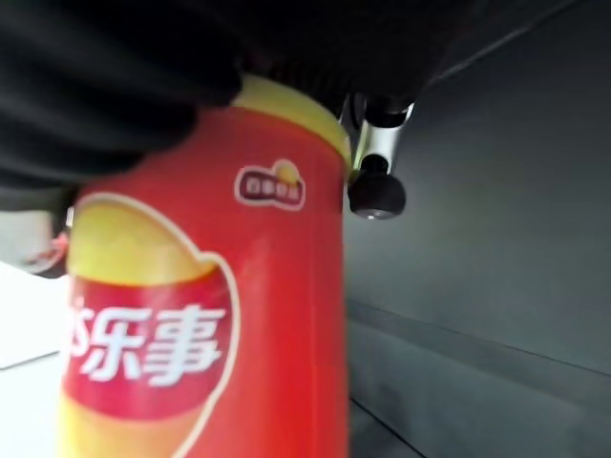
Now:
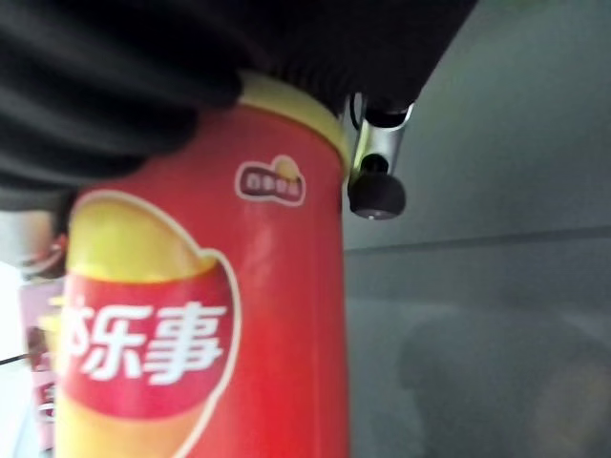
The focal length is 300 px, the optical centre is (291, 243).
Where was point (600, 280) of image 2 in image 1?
[536, 406]
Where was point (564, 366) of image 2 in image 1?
[522, 436]
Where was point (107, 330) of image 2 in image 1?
moved
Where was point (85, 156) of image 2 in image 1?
on the gripper
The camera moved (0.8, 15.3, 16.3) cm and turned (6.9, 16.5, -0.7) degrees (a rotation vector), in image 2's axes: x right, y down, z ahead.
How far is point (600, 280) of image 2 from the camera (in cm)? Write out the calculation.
In image 1: (536, 406)
Lens distortion: small
With the camera's turn undone = (536, 406) rotated by (-6.9, -16.5, 0.7) degrees = (426, 426)
Parallax in x = 426 - 600 = -174 px
Pixels from centre = 426 - 291 = 135 px
Depth = (focal length * move right - pixels from centre * move ahead) / parallax = (300 * 0.8 - 135 * 16.3) / (-174) = (240 - 2200.5) / (-174) = -1960.5 / (-174) = 11.3 cm
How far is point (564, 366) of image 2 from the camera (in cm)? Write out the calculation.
In image 1: (522, 436)
Lens distortion: small
With the camera's turn undone = (522, 436) rotated by (-6.9, -16.5, 0.7) degrees = (417, 457)
Parallax in x = 417 - 564 = -147 px
Pixels from centre = 417 - 291 = 126 px
Depth = (focal length * move right - pixels from centre * move ahead) / parallax = (300 * 0.8 - 126 * 16.3) / (-147) = (240 - 2053.8) / (-147) = -1813.8 / (-147) = 12.3 cm
